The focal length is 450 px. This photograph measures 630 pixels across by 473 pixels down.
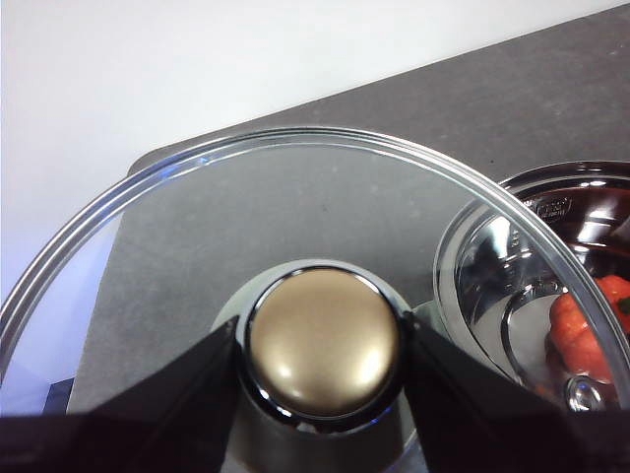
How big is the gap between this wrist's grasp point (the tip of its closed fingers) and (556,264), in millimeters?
92

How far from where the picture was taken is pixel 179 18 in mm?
674

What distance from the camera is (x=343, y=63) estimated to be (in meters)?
0.767

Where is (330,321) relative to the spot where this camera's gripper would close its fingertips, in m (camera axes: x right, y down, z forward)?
(0.002, -0.007, -0.028)

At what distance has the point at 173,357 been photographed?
1.763 ft

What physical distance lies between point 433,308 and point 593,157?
372 mm

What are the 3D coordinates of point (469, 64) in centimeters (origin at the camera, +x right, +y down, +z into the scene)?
(25.4, -29.9, 77.9)

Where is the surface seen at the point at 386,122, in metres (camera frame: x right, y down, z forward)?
(0.105, -0.188, 0.734)

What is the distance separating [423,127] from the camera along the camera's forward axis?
2.292ft

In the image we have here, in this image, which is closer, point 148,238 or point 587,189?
point 587,189

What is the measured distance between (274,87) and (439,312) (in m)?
0.577

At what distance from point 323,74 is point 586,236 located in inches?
20.55

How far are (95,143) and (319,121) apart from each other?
41.0 centimetres

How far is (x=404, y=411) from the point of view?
0.116 metres

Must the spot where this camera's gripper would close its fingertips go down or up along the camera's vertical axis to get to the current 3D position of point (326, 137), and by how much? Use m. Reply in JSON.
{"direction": "up", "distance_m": 0.066}

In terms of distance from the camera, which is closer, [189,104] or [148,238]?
[148,238]

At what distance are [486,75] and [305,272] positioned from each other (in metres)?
0.743

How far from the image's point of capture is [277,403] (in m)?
0.099

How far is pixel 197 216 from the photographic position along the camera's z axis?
708 mm

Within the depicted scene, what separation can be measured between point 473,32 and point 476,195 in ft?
2.296

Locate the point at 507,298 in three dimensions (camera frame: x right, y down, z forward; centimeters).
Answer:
(16.5, 5.4, 40.1)

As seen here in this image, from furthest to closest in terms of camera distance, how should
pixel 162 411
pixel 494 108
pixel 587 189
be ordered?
1. pixel 494 108
2. pixel 587 189
3. pixel 162 411

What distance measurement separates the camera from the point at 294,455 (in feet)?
0.353

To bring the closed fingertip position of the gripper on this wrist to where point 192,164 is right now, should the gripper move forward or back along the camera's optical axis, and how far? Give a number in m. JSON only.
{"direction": "forward", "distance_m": 0.034}

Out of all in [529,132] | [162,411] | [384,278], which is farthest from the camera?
[529,132]

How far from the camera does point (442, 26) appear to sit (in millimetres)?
742

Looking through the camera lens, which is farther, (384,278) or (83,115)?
(83,115)
